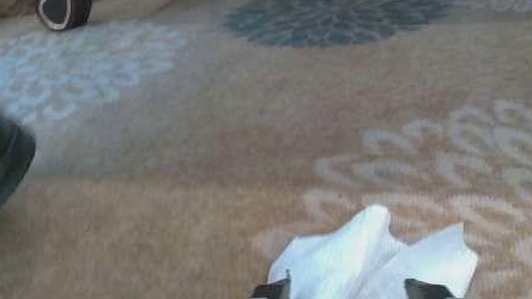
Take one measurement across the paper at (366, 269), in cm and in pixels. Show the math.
True span ≈ 12.2 cm
Edges: (270, 269), (473, 269)
Span in the image = 473 - 270 = 203 px
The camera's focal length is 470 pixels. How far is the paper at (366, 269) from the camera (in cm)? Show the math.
Distance = focal length * true span / span in the image = 470 * 12.2 / 203 = 28.2 cm
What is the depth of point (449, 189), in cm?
35.0
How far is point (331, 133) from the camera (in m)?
0.44
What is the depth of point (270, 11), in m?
0.81
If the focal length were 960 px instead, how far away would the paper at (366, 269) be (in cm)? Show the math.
Distance = focal length * true span / span in the image = 960 * 12.2 / 203 = 57.7 cm
